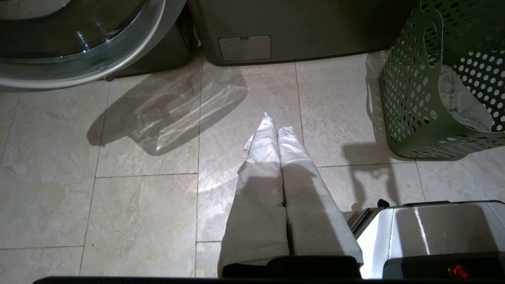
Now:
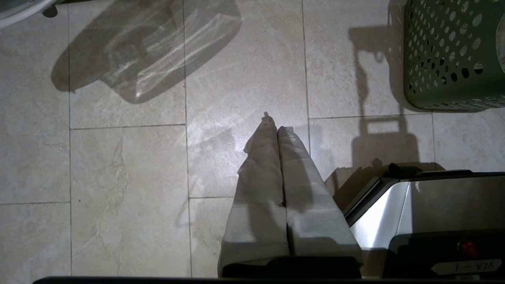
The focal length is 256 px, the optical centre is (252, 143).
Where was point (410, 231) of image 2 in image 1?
[400, 255]
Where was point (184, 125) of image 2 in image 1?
[196, 174]
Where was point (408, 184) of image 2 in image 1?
[393, 210]
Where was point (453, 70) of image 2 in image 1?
[418, 119]
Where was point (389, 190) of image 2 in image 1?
[377, 216]
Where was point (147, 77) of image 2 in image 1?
[167, 134]
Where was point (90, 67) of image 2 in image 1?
[121, 126]
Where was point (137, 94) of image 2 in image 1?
[157, 148]
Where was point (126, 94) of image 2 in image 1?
[148, 147]
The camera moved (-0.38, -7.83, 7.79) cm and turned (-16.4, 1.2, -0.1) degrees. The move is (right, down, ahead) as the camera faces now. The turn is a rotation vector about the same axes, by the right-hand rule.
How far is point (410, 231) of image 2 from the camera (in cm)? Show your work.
Same point in image 1: (400, 255)
Lens distortion: small
With the camera's turn undone = (400, 255) rotated by (16.4, -1.2, 0.1) degrees = (382, 175)
Shift in y = 175 − 231 = -56 px
Pixels from centre = 175 − 143 = 32 px
Depth = (focal length × move down − pixels from centre × move ahead) / shift = (256 × (-7.83) − 32 × 7.79) / (-56) = (-2004.48 − 249.28) / (-56) = -2253.76 / (-56) = 40.2 cm
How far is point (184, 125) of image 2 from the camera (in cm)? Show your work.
Same point in image 1: (196, 174)
Lens distortion: small
With the camera's turn undone = (196, 174) rotated by (16.4, -1.2, 0.1) degrees = (190, 100)
Shift in y = 100 − 125 = -25 px
Pixels from centre = 100 − 143 = -43 px
Depth = (focal length × move down − pixels from centre × move ahead) / shift = (256 × (-7.83) − (-43) × 7.79) / (-25) = (-2004.48 − (-334.97)) / (-25) = -1669.51 / (-25) = 66.8 cm
